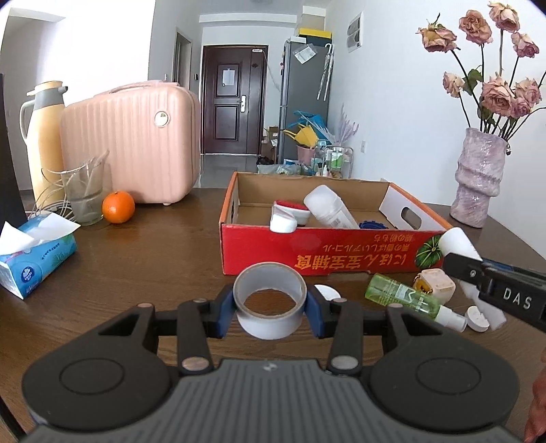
**Question:** Of the pink suitcase at (136, 143) and the box at (327, 250), is the latter farther from the camera?
(A) No (B) Yes
**Answer:** A

**Question:** Can you tell me which is farther away, the point at (450, 128) or the dark wooden table at (143, 259)?
(A) the dark wooden table at (143, 259) (B) the point at (450, 128)
**Answer:** B

**Question:** For this image, is the point at (405, 30) less than 200 cm away from the camera?
(A) No (B) Yes
**Answer:** B

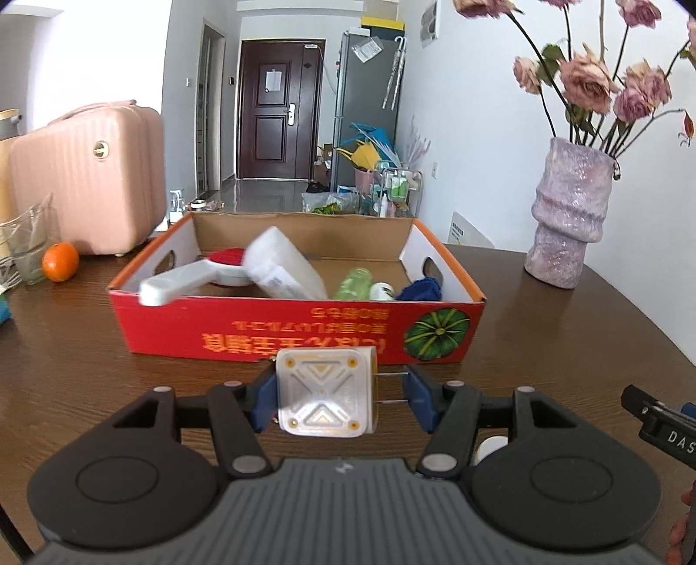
**Question:** Of the white square charger plug at (327, 393) and the blue cloth at (420, 289), is the latter farther from the camera?
(A) Yes (B) No
**Answer:** A

**Question:** Can you tell me which is farther away, the white packet at (283, 265) or the point at (507, 421)?
(A) the white packet at (283, 265) (B) the point at (507, 421)
**Answer:** A

**Question:** For this image, is the purple vase at (568, 217) less than 60 cm away from the camera?
(A) No (B) Yes
**Answer:** B

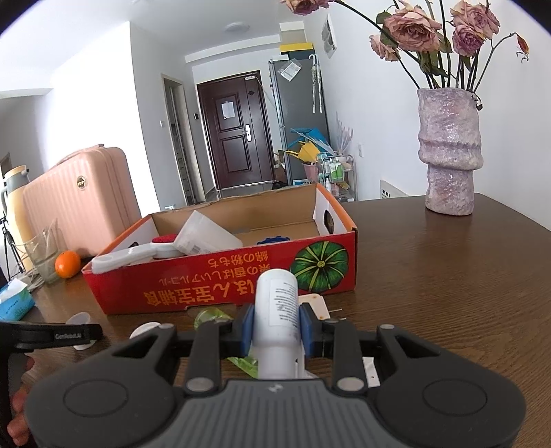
**Question:** Of the red cardboard box at (220, 286) and the point at (78, 183), is the latter farther from the camera?
(A) No (B) Yes
**Answer:** B

**Question:** Can you tell me which is farther away, the point at (308, 244) or the point at (304, 110)?
(A) the point at (304, 110) (B) the point at (308, 244)
**Answer:** A

**Question:** For this image, is the white bottle at (278, 307) less than 32 cm away from the camera?
(A) No (B) Yes
**Answer:** B

